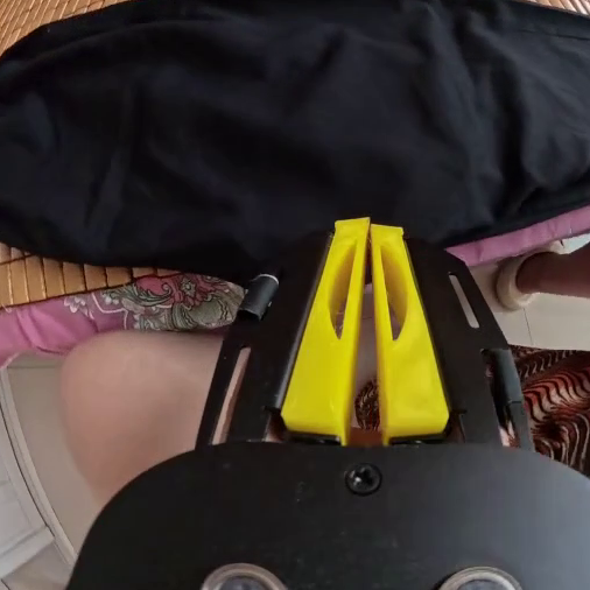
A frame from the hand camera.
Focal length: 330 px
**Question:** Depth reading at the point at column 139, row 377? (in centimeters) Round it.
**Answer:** 27

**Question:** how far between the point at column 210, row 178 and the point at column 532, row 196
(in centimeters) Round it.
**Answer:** 24

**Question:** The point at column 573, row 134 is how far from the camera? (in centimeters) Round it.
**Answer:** 19

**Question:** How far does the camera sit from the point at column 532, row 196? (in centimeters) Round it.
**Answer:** 20

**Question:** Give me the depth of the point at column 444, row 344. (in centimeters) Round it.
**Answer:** 7

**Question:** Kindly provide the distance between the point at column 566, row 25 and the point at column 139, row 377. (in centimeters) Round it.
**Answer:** 59

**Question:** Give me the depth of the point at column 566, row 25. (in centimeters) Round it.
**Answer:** 20

